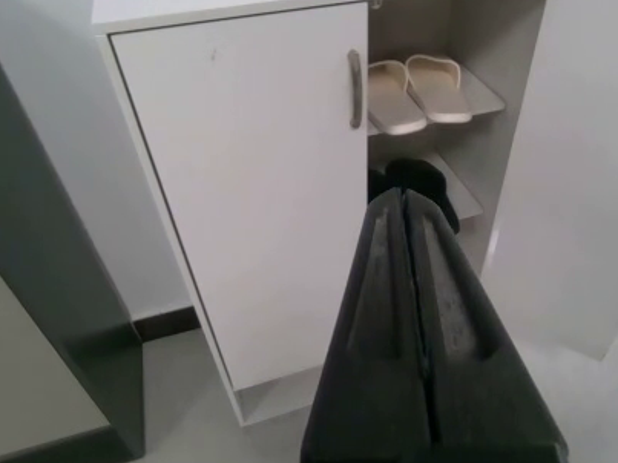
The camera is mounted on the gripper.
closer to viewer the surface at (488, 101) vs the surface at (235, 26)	the surface at (235, 26)
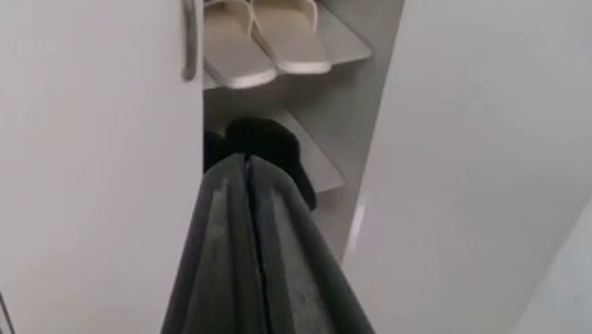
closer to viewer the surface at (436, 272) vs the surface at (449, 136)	the surface at (449, 136)
